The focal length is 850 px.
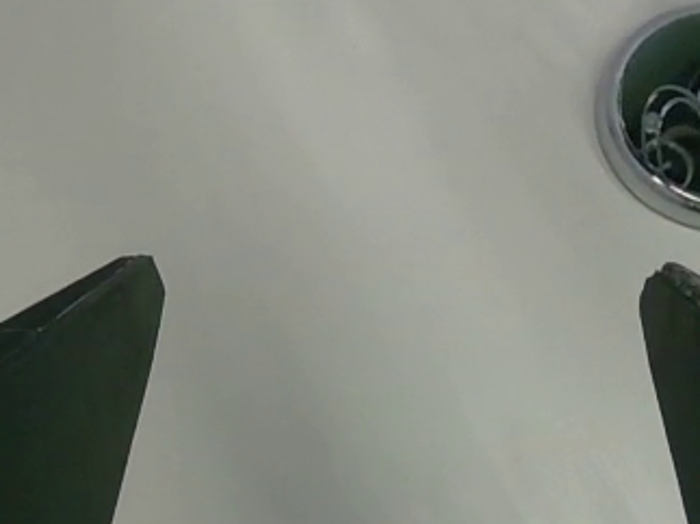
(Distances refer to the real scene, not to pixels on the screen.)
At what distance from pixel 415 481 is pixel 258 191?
7.71 inches

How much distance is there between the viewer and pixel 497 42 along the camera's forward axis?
537mm

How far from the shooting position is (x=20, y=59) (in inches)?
22.71

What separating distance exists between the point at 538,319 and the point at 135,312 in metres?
0.377

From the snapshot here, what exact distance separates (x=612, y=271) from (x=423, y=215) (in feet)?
0.380

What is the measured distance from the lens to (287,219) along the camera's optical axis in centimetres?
52.3

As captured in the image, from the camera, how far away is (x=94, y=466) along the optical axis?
125 mm

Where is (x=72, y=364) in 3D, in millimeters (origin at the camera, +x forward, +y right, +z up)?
(116, -37, -13)

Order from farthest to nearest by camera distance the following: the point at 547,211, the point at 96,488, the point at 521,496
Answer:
the point at 547,211 > the point at 521,496 > the point at 96,488

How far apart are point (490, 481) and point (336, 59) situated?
10.91 inches

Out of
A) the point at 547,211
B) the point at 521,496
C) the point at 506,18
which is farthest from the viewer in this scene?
the point at 506,18

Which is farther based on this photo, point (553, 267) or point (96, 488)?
point (553, 267)

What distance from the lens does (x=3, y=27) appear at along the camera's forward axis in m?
0.586

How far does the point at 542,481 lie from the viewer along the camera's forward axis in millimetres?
466

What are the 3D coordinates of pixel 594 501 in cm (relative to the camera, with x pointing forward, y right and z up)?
(46.0, 13.1, -12.7)

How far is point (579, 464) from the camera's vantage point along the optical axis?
466 millimetres

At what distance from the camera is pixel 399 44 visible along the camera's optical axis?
54.5cm

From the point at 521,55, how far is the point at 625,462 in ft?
0.834

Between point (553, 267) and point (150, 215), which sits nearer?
point (553, 267)

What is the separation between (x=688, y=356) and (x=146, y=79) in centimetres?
49.2

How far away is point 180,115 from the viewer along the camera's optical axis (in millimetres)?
550

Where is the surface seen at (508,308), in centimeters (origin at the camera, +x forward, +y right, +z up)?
(49.2, 9.2, -2.6)

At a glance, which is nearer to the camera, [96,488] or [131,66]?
[96,488]
